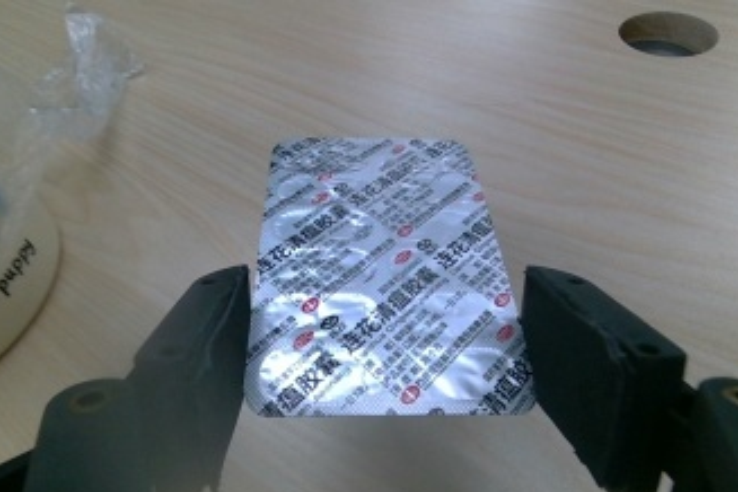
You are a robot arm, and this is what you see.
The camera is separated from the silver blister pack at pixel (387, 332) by 8.7 centimeters.
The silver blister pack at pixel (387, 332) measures 4.9 centimeters across.
